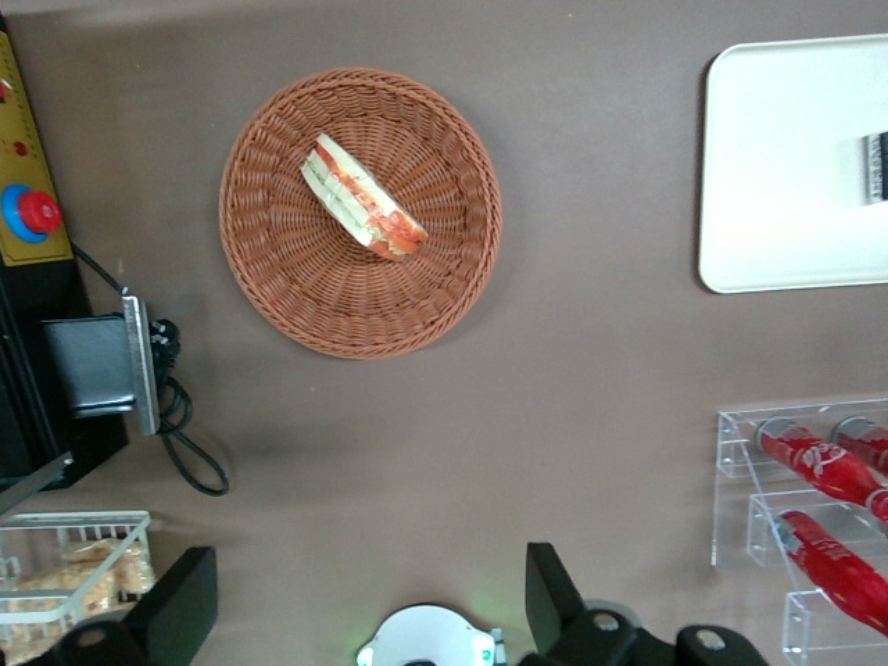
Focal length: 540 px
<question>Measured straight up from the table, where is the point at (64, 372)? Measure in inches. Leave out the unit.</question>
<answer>3.6</answer>
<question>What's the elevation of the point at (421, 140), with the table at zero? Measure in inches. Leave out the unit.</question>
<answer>0.8</answer>
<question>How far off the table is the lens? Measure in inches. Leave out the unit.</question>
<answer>24.7</answer>
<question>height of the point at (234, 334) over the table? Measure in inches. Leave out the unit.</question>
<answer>0.0</answer>
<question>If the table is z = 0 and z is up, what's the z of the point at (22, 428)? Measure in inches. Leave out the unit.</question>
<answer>6.0</answer>
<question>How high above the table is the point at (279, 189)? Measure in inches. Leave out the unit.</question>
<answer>0.7</answer>
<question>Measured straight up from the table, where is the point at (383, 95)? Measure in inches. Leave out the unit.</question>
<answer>1.7</answer>
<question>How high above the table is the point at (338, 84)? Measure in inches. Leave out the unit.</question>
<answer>1.9</answer>
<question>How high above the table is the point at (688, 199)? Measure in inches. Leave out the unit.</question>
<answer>0.0</answer>
